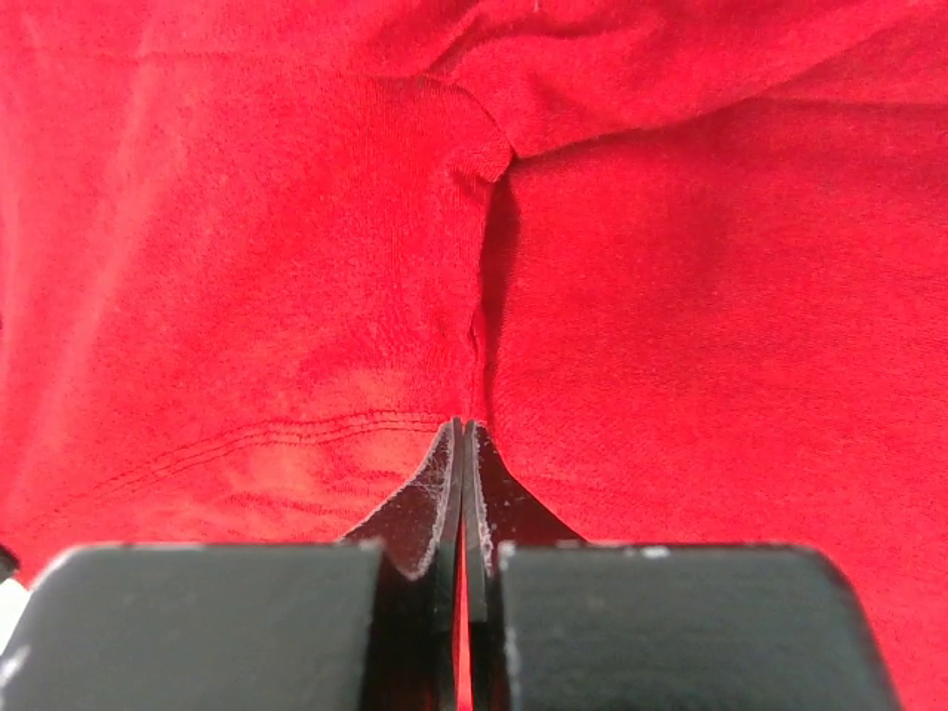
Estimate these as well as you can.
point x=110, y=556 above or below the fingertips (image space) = below
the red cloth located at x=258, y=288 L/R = left
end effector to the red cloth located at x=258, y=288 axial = 57 millimeters
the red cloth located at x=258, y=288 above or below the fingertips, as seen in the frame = above
